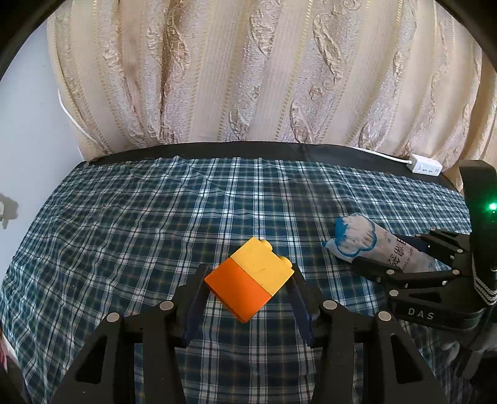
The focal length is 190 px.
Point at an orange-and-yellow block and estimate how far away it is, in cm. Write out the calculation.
Position in the image: (251, 277)
Edge pixels: (230, 256), (271, 297)
Size in the image = √((271 − 230)² + (297 − 256)²) = 58 px
Physical size ≈ 3.1 cm
Depth = focal length × physical size ÷ size in the image = 190 × 3.1 ÷ 58 = 10.2 cm
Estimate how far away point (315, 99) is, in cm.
30.8
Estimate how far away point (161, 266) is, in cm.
18.0
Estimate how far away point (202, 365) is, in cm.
11.6
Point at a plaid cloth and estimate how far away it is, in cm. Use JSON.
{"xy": [120, 235], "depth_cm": 20.3}
